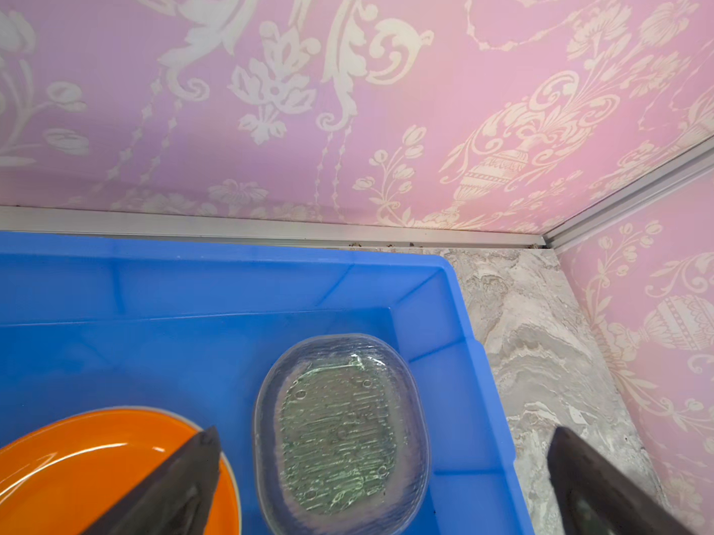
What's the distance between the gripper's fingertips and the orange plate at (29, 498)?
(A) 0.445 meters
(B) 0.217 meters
(B) 0.217 meters
